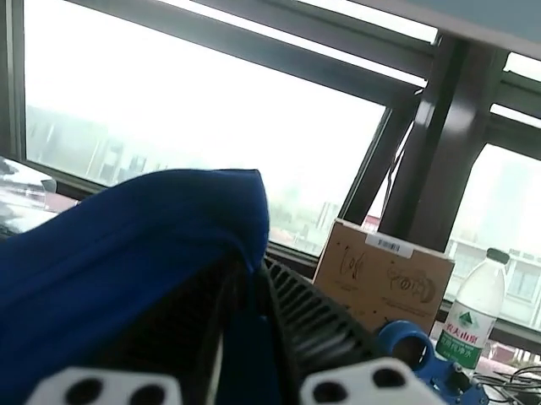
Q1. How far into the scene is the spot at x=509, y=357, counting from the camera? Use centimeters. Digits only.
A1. 77.4

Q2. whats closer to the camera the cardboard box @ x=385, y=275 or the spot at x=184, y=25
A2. cardboard box @ x=385, y=275

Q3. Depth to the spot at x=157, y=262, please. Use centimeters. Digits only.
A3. 13.6

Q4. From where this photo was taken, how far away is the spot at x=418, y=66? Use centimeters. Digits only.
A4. 75.3

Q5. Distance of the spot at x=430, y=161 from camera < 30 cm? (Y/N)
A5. N.

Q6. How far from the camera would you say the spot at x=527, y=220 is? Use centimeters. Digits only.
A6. 78.9

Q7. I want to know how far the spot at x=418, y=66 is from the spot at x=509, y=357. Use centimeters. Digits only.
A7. 61.2

